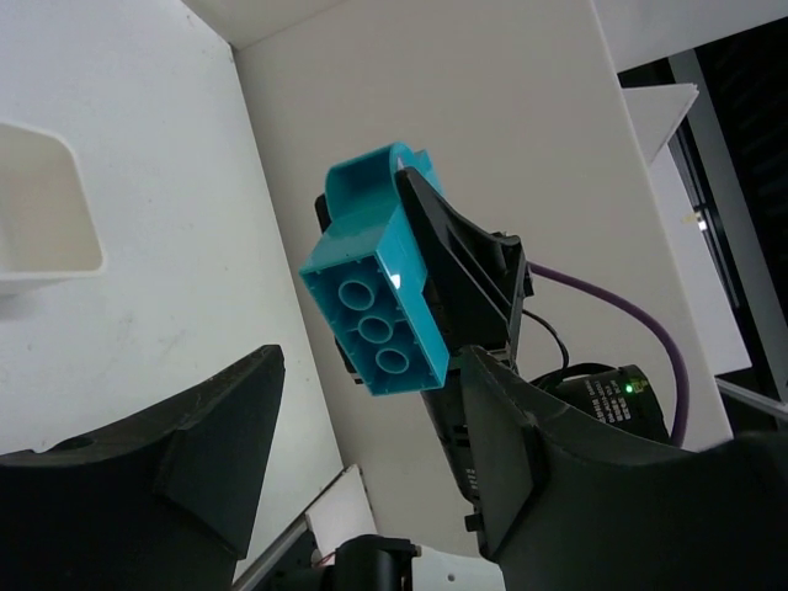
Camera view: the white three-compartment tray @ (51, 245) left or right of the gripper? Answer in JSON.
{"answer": "left"}
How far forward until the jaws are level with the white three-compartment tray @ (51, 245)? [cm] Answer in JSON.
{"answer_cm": 15.2}
